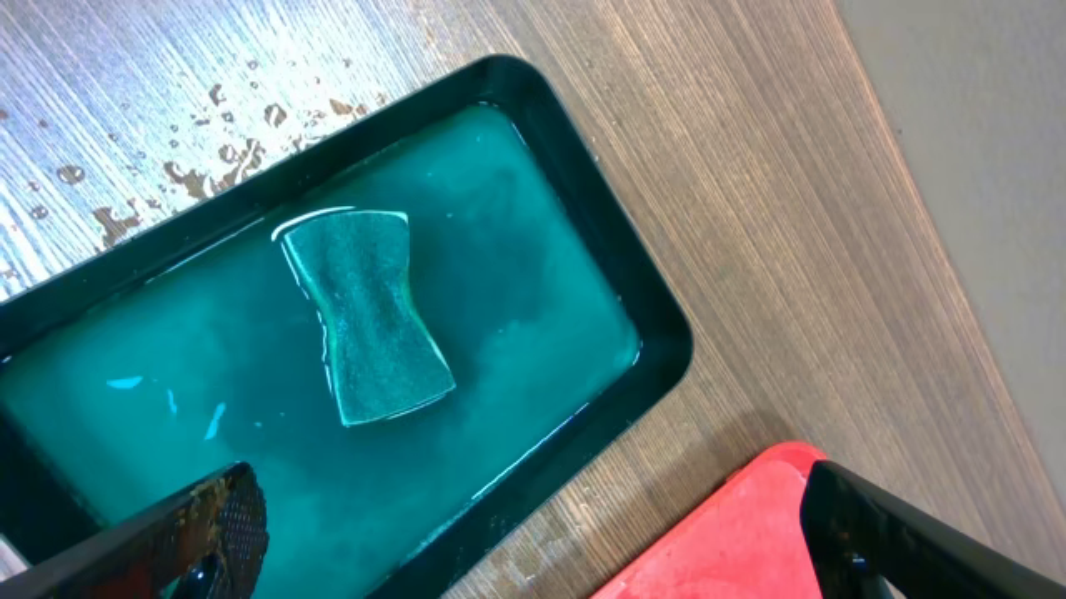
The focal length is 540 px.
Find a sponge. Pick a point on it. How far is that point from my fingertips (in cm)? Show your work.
Where the fingertips would meet: at (529, 492), depth ≈ 9.5 cm
Sponge: at (345, 247), depth ≈ 23.2 cm
Forward = object depth - fingertip depth = 23.2 - 9.5 = 13.7 cm
Right of the fingertips ≈ -8.1 cm
Down from the fingertips ≈ -5.7 cm
Total distance = sqrt(forward^2 + right^2 + down^2) = sqrt(13.7^2 + (-8.1)^2 + (-5.7)^2) = 16.9 cm
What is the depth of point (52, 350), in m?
0.214
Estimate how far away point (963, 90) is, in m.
0.369
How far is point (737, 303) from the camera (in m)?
0.351
